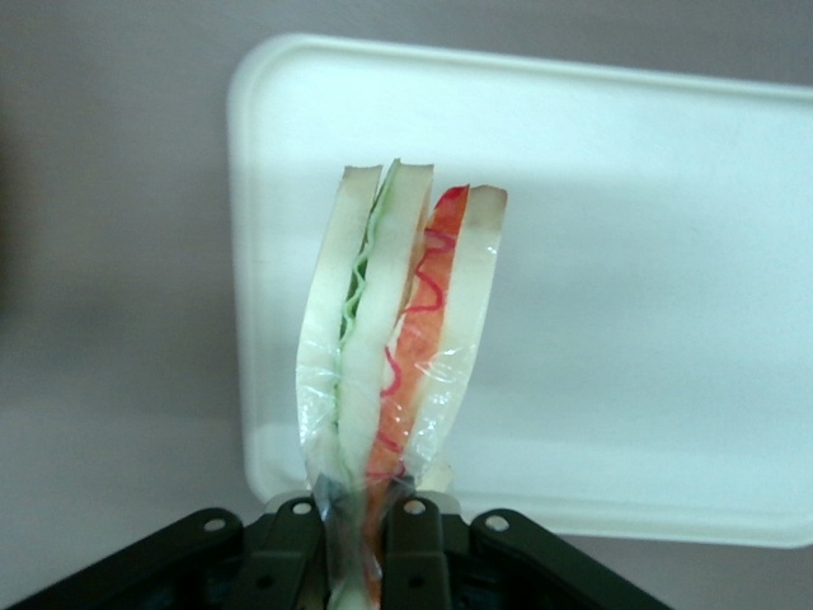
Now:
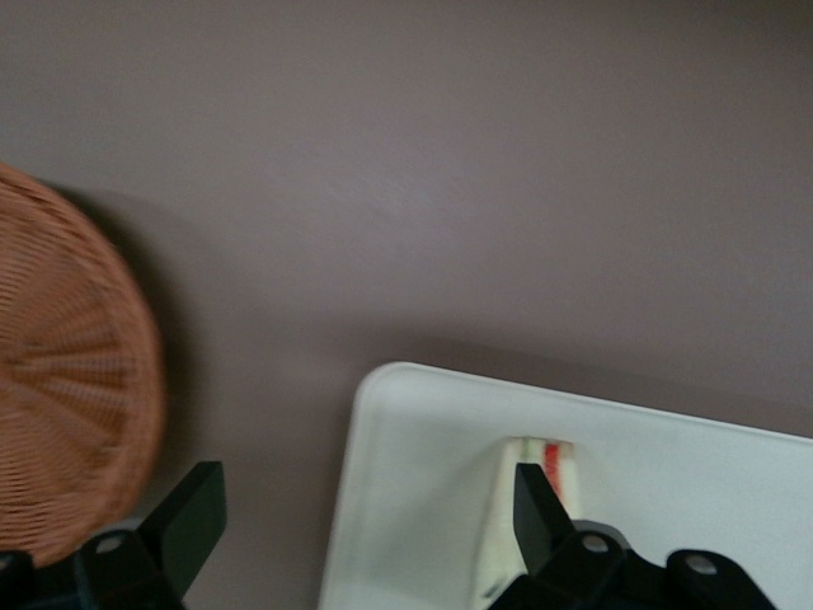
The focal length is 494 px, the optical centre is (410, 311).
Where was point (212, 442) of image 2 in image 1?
[53, 220]
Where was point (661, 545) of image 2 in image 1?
[699, 298]
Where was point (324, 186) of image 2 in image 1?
out of view
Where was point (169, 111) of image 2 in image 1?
out of view
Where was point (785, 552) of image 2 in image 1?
out of view
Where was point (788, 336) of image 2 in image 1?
out of view
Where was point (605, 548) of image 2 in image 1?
on the gripper
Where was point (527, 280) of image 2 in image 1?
out of view
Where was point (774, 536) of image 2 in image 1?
out of view
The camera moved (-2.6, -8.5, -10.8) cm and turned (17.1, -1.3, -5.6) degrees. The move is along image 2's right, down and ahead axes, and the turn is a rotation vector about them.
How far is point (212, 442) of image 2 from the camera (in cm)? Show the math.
Same point in image 1: (53, 220)
Lens distortion: small
With the camera's turn undone = (53, 220) rotated by (-17.1, 1.3, 5.6) degrees = (80, 336)
Shift in x = 80 - 212 = -132 px
Pixels from centre = 80 - 410 = -330 px
Depth = (focal length * move right - pixels from centre * move ahead) / shift = (494 * (-2.6) - (-330) * (-10.8)) / (-132) = (-1284.4 - 3564) / (-132) = -4848.4 / (-132) = 36.7 cm
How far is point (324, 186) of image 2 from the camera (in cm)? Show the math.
Same point in image 1: out of view, so can't triangulate
Depth ~ 34.2 cm
